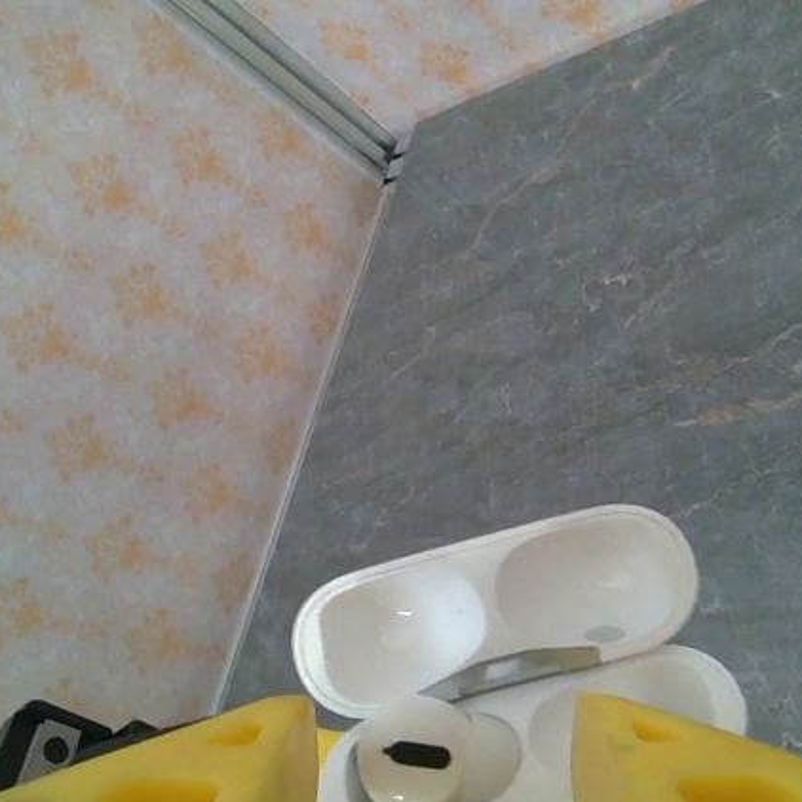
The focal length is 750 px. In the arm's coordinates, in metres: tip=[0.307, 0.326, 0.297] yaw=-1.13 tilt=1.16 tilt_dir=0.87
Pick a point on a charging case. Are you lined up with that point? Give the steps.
Charging case: at (601, 578)
Where the gripper would land if lowered vertically: (488, 737)
Error right in the picture ≈ 0.011 m
Error up in the picture ≈ 0.024 m
Picture right, in the arm's axes = (cos(yaw), sin(yaw)) = (cos(-1.13), sin(-1.13)) = (0.427, -0.904)
Picture up, in the arm's axes = (-sin(yaw), cos(yaw)) = (0.904, 0.427)
Move = error right × picture right + error up × picture up = 0.011 × (0.427, -0.904) + 0.024 × (0.904, 0.427) = (0.026, 0.000) m
Goal = tip + move = (0.307, 0.326) + (0.026, 0.000) = (0.333, 0.326) m
Distance to move = √(0.026² + 0.000²) = 0.026 m
Lined up (within 0.02 m)? 0.026 ≥ 0.02, so no
